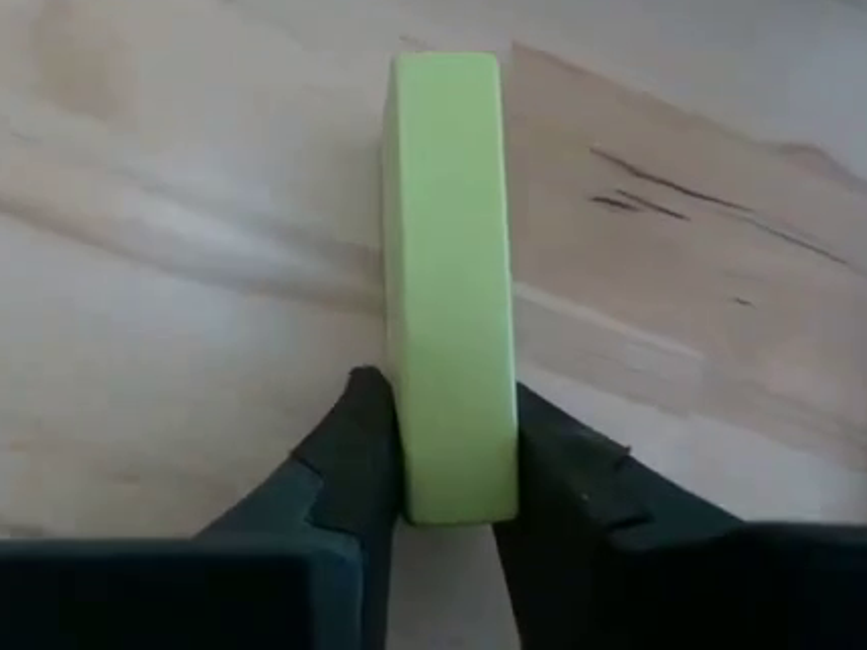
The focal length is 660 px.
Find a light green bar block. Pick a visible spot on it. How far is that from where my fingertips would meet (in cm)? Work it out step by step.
Where the fingertips would meet: at (438, 403), depth: about 10.9 cm
Light green bar block: at (444, 167), depth: about 8.9 cm
Ahead = object depth - fingertip depth = 8.9 - 10.9 = -2.0 cm
Right of the fingertips: about -0.1 cm
Down from the fingertips: about -3.6 cm
Total distance = sqrt(ahead^2 + right^2 + down^2) = sqrt((-2.0)^2 + (-0.1)^2 + (-3.6)^2) = 4.1 cm
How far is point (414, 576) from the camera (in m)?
0.103
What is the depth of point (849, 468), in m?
0.111
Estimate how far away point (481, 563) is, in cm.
10.4
